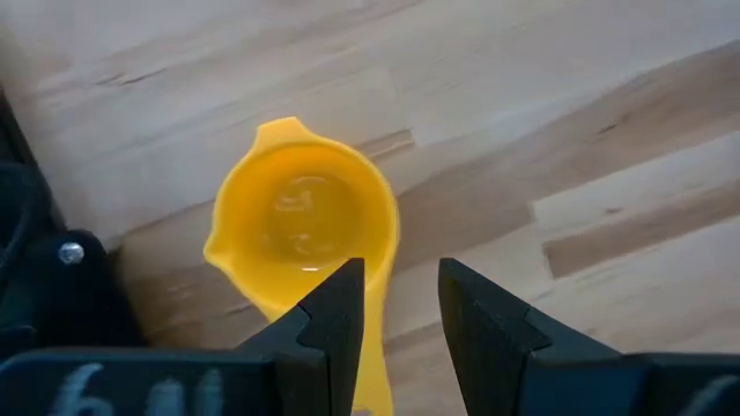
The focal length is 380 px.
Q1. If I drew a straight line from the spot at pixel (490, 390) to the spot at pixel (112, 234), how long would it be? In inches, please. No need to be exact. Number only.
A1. 7

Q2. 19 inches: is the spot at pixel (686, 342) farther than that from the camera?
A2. No.

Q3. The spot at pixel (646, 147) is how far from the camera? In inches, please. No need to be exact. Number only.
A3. 7

